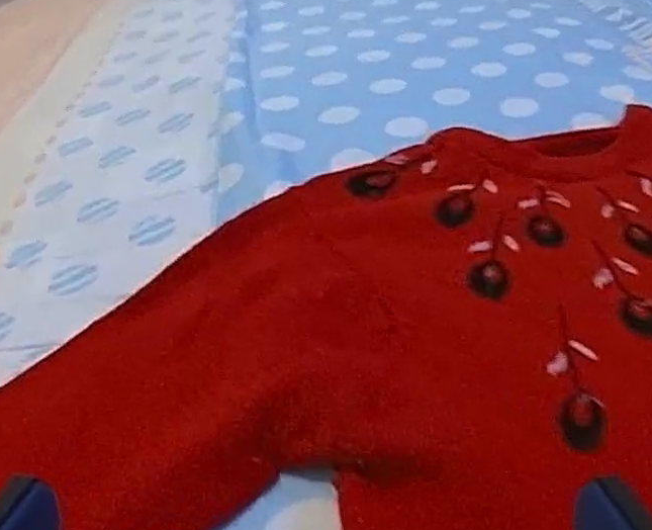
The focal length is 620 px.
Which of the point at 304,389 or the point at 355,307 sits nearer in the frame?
the point at 304,389

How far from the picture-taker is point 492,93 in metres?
0.45

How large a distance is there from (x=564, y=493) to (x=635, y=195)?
19.9 centimetres

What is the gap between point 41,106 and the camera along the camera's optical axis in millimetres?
544

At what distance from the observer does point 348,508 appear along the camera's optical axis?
0.602ft

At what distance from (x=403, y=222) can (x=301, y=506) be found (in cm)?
16.3

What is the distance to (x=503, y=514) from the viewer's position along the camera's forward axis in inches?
6.83

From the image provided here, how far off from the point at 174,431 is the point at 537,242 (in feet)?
0.62

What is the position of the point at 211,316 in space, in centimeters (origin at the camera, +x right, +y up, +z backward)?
(-5.1, -2.2, -27.1)

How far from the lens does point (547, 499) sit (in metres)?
0.18

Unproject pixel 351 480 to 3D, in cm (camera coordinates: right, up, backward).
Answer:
(0.8, -6.9, -19.1)

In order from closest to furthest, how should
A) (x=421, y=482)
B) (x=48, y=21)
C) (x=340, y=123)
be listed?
(x=421, y=482), (x=340, y=123), (x=48, y=21)

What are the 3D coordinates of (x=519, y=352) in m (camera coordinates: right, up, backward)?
(0.076, -0.034, -0.232)

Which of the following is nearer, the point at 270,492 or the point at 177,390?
the point at 270,492

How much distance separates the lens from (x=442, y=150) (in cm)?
36.1

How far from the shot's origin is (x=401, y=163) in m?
0.36

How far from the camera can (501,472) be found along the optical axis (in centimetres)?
18.6

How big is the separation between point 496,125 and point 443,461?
0.916 ft

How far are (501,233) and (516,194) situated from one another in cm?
3.9

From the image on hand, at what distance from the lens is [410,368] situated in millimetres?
229

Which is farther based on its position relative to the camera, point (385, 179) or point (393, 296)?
point (385, 179)

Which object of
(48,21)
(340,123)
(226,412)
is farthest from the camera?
(48,21)
